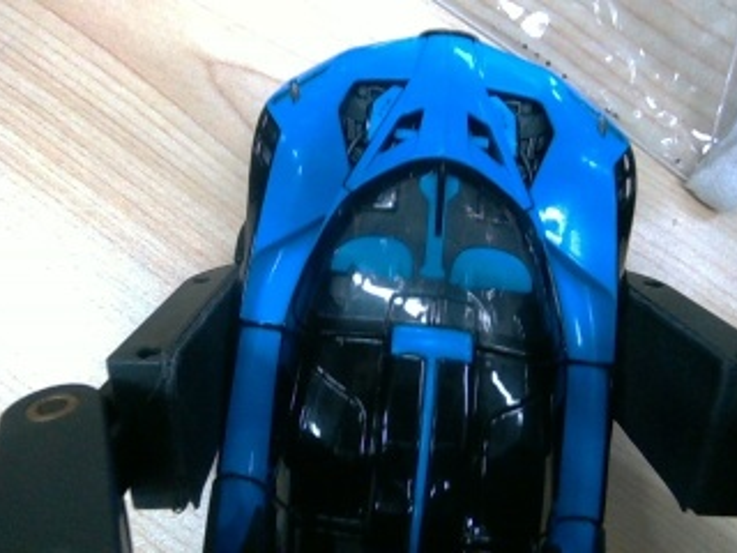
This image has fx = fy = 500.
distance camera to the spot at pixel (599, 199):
0.081 m
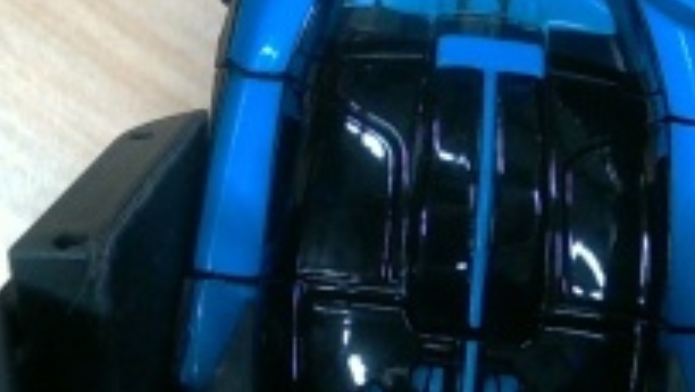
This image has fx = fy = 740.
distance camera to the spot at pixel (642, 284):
0.072 m
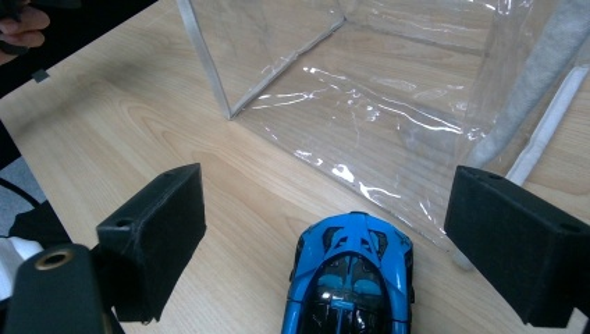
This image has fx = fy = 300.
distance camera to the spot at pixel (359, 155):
0.244 m
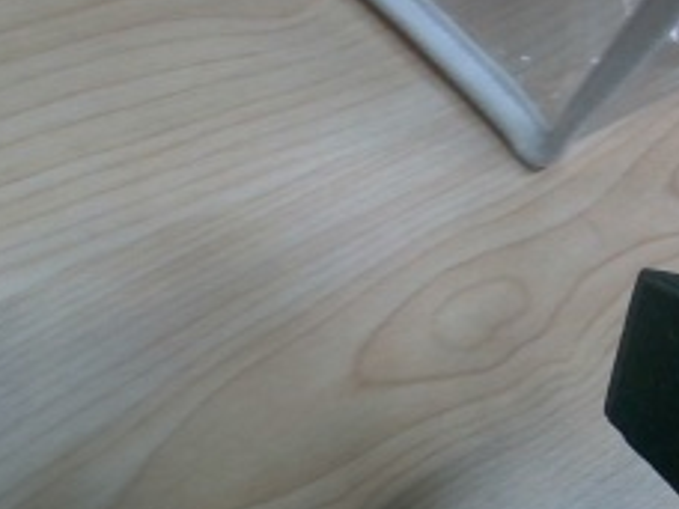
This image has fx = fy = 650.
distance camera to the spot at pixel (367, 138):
0.166 m
